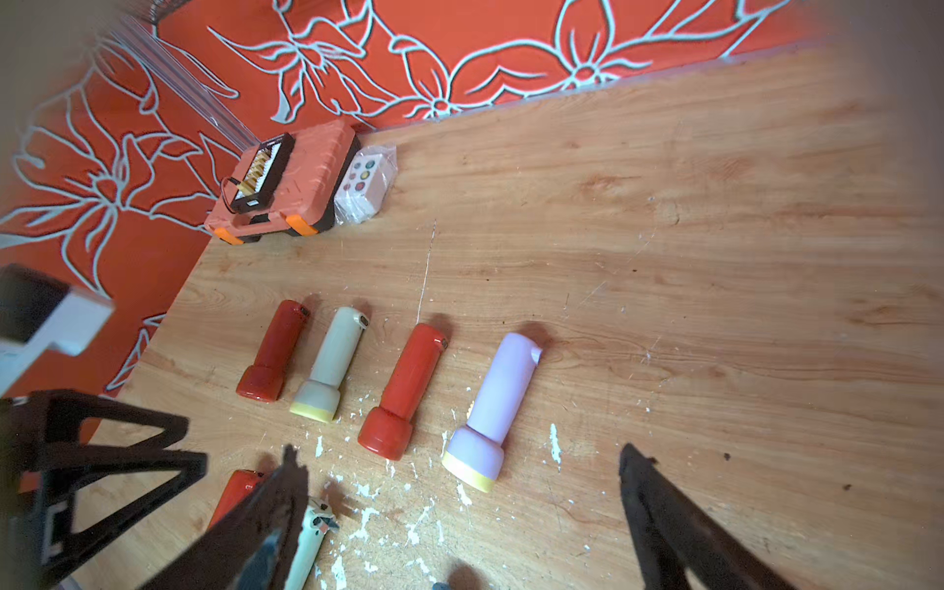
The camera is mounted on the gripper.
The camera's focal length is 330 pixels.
Q: tcp to the matte lilac flashlight at (473, 457) along the approach axis, how far
1: 2.9 in
2: 4.5 in
A: 2
Q: tcp to the red flashlight at (385, 431) along the approach axis, how far
1: 6.0 in
2: 3.6 in
A: 1
Q: If I wanted my jaws lined up with the red flashlight at (385, 431), how far would I slide sideways?
1: left 2.8 in
2: right 2.8 in
A: 1
